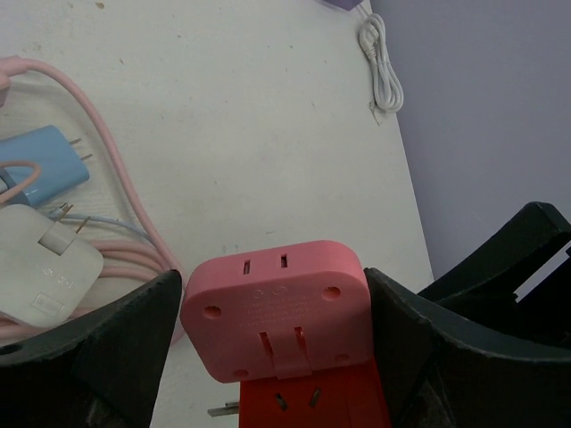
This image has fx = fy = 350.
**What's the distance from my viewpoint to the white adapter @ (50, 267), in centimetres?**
20.2 centimetres

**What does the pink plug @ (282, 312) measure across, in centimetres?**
6.1 centimetres

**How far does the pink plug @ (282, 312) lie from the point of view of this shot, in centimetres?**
11.1 centimetres

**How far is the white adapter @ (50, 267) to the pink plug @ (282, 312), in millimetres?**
166 millimetres

